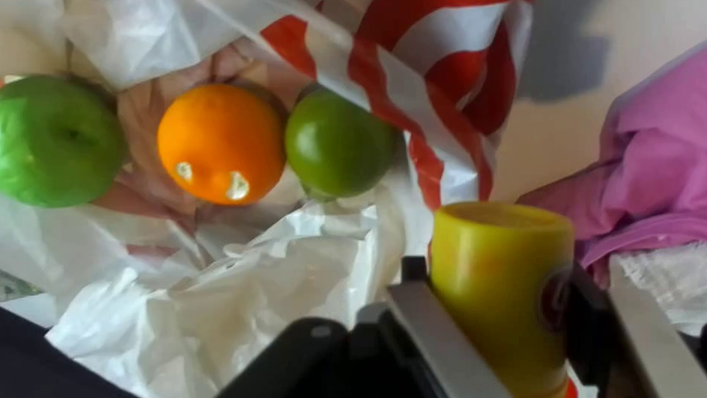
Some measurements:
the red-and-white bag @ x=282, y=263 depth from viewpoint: 13.9 in.
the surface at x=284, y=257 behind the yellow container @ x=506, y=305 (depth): 8.7 in.
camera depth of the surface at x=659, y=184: 12.2 in.
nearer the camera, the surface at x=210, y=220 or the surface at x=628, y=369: The surface at x=628, y=369.
